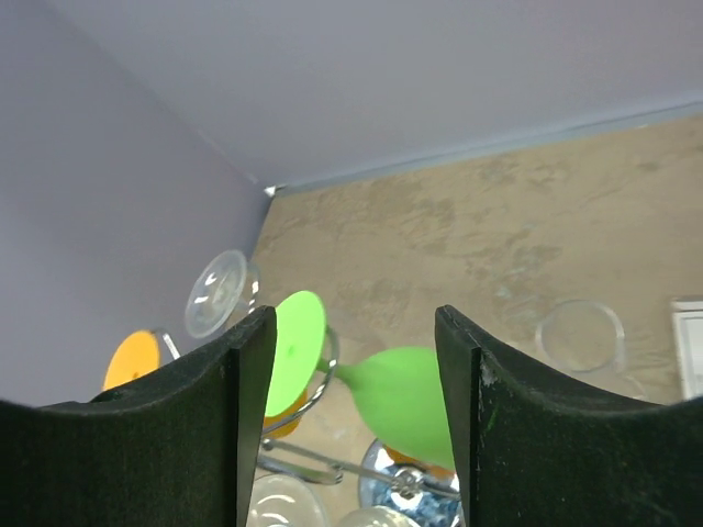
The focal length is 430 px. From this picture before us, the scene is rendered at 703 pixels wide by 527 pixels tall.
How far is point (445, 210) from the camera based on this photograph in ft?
2.241

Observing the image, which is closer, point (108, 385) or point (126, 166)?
point (108, 385)

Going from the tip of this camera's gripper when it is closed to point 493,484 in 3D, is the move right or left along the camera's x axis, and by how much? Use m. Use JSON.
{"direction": "right", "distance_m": 0.028}

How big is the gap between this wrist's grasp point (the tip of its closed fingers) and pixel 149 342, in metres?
0.250

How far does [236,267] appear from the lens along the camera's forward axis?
12.22 inches

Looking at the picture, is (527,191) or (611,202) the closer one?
(611,202)

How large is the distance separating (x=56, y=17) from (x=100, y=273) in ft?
1.330

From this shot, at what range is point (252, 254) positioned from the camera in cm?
94.4

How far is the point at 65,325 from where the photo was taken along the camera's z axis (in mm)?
660

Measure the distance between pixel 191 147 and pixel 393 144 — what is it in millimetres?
403

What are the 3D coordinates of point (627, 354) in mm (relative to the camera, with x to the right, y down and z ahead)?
(288, 91, 456)

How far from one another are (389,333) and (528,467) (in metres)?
0.569

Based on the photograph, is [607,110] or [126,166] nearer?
[607,110]

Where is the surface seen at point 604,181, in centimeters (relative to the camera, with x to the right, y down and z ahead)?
(32.2, -11.5, 56.0)

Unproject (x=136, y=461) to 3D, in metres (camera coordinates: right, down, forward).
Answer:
(-0.030, 0.026, 0.057)

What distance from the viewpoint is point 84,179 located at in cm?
68.9

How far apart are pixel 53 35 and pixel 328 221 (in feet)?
1.714

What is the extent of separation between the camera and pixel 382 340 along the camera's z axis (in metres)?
0.633

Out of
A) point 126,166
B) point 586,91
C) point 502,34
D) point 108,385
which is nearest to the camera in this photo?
point 108,385

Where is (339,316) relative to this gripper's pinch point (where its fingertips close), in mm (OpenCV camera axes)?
(-29, 61, 550)

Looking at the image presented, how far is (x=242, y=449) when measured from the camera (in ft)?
0.340

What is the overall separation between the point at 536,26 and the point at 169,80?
0.598 m

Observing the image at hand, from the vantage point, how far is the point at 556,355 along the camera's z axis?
19.48 inches

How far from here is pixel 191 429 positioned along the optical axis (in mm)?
73

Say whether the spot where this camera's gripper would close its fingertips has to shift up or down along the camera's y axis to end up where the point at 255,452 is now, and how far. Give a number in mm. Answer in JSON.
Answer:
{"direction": "down", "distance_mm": 34}

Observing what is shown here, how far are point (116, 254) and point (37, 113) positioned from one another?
0.237 metres

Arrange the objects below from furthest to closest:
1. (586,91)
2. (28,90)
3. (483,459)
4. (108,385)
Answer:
(28,90)
(586,91)
(108,385)
(483,459)
